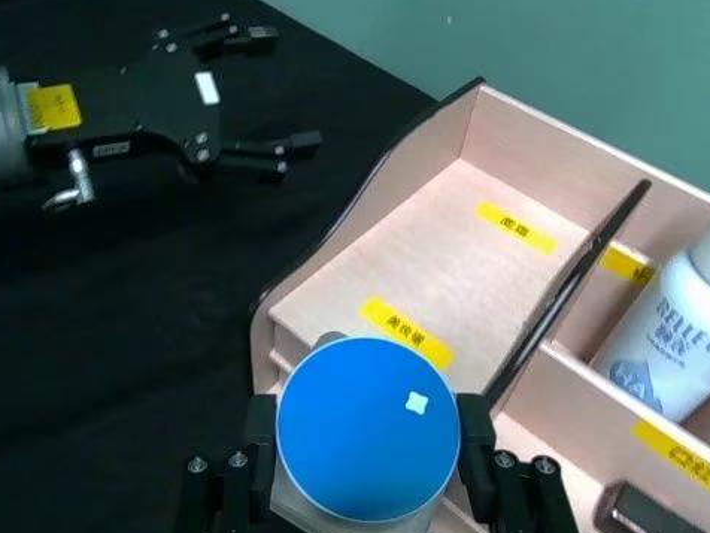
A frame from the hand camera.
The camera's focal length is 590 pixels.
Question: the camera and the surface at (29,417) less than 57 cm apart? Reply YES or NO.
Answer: YES.

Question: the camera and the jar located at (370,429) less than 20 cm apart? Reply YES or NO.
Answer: YES.

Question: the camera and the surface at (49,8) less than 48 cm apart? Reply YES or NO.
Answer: NO.

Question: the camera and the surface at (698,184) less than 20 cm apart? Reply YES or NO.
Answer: NO.

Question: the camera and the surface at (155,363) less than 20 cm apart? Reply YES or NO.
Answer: NO.

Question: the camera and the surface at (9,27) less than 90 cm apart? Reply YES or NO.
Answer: YES.

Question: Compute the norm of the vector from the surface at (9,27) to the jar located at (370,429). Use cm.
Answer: 65

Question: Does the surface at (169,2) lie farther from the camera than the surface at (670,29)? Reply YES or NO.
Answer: YES.

